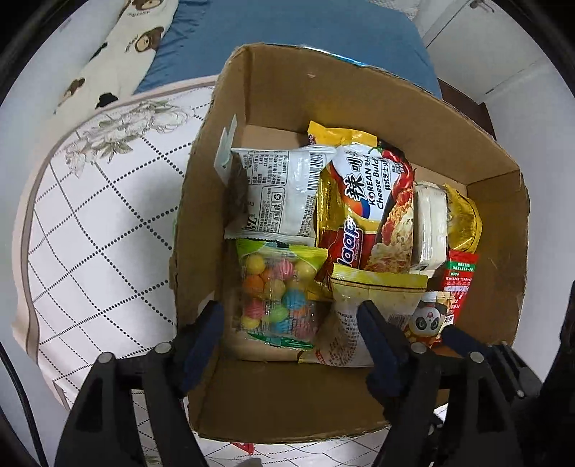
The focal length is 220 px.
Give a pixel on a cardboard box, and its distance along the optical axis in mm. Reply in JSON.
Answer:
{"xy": [359, 93], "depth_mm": 138}

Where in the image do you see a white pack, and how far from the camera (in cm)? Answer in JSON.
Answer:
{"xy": [276, 193], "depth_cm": 15.8}

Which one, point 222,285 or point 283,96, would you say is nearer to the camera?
point 283,96

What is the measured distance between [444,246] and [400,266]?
0.231 ft

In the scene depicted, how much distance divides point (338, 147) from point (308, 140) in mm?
41

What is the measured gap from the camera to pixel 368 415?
108 mm

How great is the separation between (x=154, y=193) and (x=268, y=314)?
148mm

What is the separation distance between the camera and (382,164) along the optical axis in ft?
0.601

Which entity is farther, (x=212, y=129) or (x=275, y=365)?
(x=275, y=365)

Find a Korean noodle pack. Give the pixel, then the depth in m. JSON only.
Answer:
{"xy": [367, 201], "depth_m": 0.173}

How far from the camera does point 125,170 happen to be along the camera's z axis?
16.7cm

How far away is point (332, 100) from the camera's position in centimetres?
15.1

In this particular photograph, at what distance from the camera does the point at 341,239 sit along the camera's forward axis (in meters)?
0.171

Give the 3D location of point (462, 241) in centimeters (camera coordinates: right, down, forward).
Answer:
(20.0, -0.1, 19.5)

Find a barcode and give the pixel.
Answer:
[398, 320]

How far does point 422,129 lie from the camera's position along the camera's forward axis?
0.162 meters

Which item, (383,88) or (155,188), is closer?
(383,88)

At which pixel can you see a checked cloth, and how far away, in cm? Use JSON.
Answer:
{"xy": [97, 243], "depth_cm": 15.9}

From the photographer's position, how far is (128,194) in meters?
0.167

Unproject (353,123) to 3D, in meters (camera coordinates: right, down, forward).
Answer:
(0.061, -0.110, 0.178)

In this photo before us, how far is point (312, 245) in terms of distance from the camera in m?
0.186

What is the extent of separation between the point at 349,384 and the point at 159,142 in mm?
283
